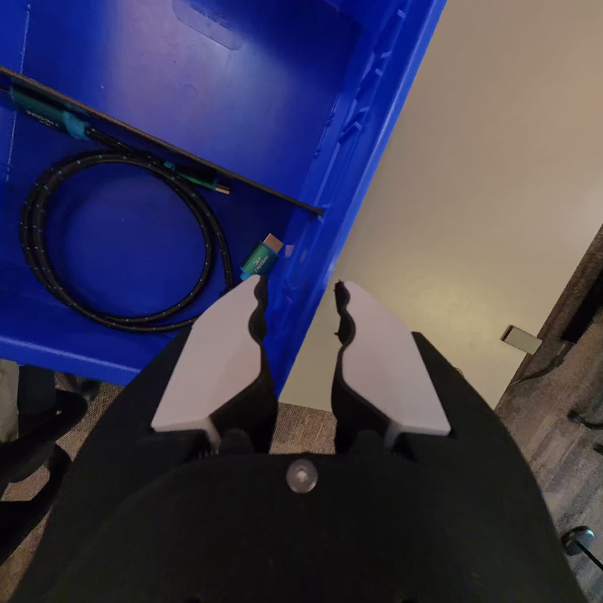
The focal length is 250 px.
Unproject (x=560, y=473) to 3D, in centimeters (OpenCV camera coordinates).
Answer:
(151.1, 100.3, 147.6)

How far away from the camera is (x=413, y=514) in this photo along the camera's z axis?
1.74 inches

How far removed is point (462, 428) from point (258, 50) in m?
0.235

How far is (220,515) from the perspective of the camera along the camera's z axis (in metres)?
0.044

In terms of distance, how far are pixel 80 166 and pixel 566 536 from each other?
2871 millimetres

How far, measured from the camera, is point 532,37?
0.626ft

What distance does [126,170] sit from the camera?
17.6cm

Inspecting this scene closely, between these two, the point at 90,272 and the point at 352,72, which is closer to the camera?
the point at 352,72

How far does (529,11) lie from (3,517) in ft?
2.800

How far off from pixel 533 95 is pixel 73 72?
1.088 ft

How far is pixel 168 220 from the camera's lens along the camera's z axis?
19.0cm

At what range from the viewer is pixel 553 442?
1394 mm

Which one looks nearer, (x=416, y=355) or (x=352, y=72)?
(x=416, y=355)

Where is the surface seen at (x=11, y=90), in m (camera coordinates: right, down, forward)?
(-0.163, -0.118, 0.142)

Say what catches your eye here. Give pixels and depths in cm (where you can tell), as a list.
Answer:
- beige tabletop (473, 163): 21.1 cm
- blue bin (326, 202): 13.6 cm
- coiled black braided HDMI cable (124, 248)

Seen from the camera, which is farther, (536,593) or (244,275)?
(244,275)

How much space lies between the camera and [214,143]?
180 millimetres

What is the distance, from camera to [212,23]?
161 millimetres
